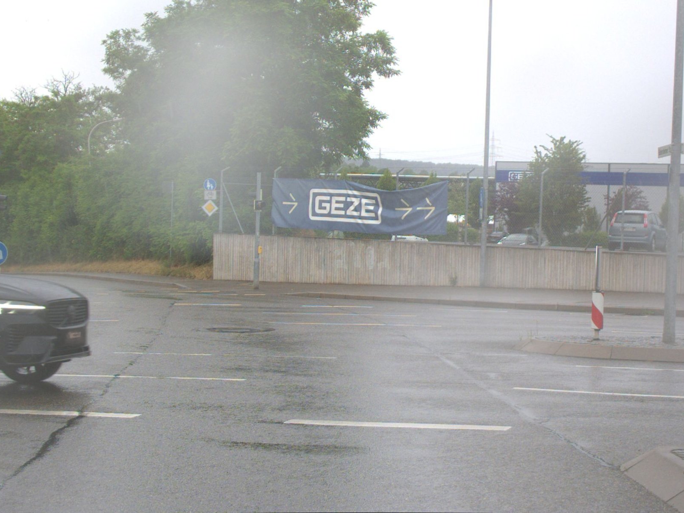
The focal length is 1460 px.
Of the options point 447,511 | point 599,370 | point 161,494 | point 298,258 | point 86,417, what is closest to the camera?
point 447,511

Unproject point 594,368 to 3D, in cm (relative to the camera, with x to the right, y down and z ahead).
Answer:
(296, 131, 1715)

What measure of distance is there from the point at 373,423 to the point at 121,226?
59375mm

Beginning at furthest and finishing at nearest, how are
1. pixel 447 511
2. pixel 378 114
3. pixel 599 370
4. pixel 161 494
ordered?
pixel 378 114 > pixel 599 370 > pixel 161 494 > pixel 447 511

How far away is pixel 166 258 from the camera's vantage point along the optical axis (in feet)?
204

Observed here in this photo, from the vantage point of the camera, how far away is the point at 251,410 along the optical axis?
41.8ft

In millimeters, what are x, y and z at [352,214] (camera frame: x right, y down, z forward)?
(301, -1236, 43447)

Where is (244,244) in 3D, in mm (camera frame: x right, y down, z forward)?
(-3091, -386, 46553)

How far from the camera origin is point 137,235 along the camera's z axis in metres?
68.7

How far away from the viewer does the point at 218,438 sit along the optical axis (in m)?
11.0

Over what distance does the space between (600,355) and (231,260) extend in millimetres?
29015

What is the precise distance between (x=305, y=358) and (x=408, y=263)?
929 inches

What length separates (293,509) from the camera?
809 cm

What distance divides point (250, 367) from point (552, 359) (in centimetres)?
441

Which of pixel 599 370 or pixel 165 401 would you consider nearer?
pixel 165 401

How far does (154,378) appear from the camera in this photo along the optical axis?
15617mm

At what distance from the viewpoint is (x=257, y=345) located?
66.5 feet

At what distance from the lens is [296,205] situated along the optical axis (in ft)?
148

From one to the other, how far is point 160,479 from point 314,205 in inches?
1401

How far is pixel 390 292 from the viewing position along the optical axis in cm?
3649

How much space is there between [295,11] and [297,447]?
37.0 m

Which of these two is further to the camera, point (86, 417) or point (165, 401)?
point (165, 401)

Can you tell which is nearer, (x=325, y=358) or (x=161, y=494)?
(x=161, y=494)
